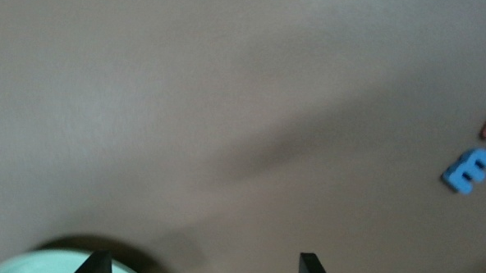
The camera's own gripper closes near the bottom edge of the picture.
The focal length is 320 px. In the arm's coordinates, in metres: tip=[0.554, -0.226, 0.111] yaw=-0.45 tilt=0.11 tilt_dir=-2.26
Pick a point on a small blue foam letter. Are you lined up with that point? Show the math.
Small blue foam letter: at (466, 170)
Going straight down, the gripper lands at: (217, 193)
Offset right in the image ≈ 0.209 m
Offset up in the image ≈ 0.020 m
Image right, in the arm's axes = (cos(yaw), sin(yaw)) = (cos(-0.45), sin(-0.45)) = (0.900, -0.435)
Image up, in the arm's axes = (-sin(yaw), cos(yaw)) = (0.435, 0.900)
Move = offset right * image right + offset up * image up = 0.209 * (0.900, -0.435) + 0.020 * (0.435, 0.900) = (0.197, -0.073) m
New position = tip + move = (0.554, -0.226) + (0.197, -0.073) = (0.751, -0.299) m
Length of the move = sqrt(0.197^2 + (-0.073)^2) = 0.210 m
Lined up (within 0.02 m)? 0.210 >= 0.02, so no
